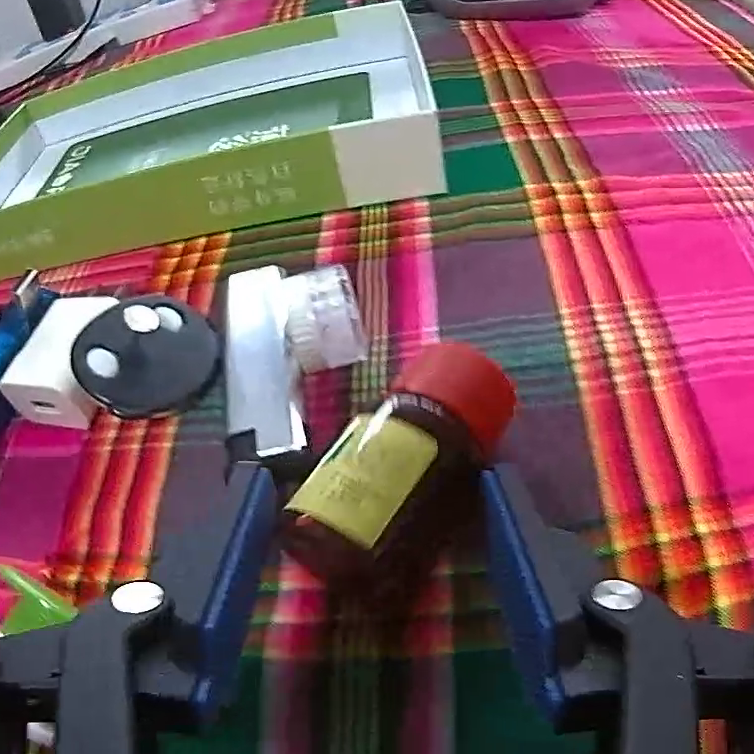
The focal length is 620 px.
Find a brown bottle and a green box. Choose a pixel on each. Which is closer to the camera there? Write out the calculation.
Brown bottle: at (387, 495), depth ≈ 11.3 cm
Green box: at (226, 131), depth ≈ 29.6 cm
Depths: 11.3 < 29.6
Closer: brown bottle
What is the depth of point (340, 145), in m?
0.208
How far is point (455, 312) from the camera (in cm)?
18.2
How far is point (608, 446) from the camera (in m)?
0.141
